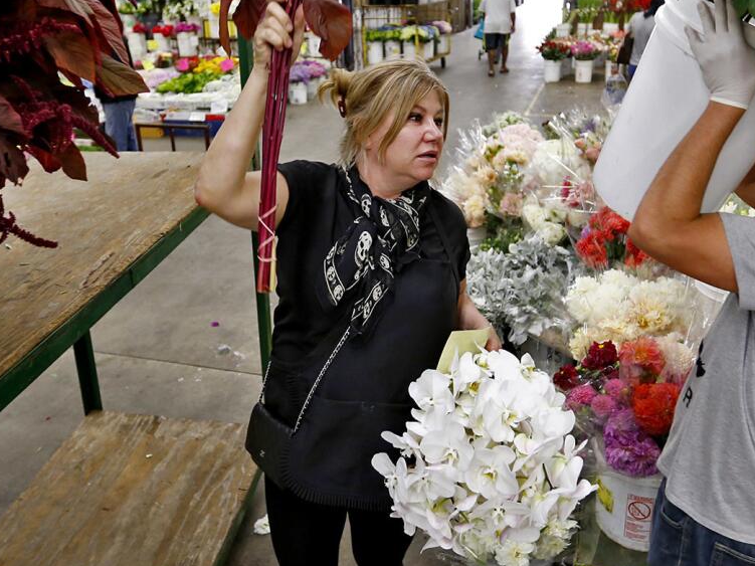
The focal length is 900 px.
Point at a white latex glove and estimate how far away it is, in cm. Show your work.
Position in the image: (725, 55)
Opposite edges: (710, 4), (743, 108)
Apparent size = √((743 - 710)² + (108 - 4)²) = 109 px
Physical size ≈ 15.9 cm
Depth = focal length · physical size / apparent size = 900 · 15.9 / 109 = 131.3 cm
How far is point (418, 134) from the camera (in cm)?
178.3
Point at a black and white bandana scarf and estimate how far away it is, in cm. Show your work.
Position in the image: (372, 247)
Opposite edges: (350, 332), (420, 183)
Apparent size = √((420 - 350)² + (332 - 183)²) = 165 px
Physical size ≈ 32.2 cm
Depth = focal length · physical size / apparent size = 900 · 32.2 / 165 = 175.6 cm
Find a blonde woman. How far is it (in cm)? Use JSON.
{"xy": [345, 315], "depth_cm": 175.2}
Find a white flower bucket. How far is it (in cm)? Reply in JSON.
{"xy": [685, 106], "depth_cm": 145.6}
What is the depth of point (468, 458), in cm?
163.5
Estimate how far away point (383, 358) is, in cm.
178.0
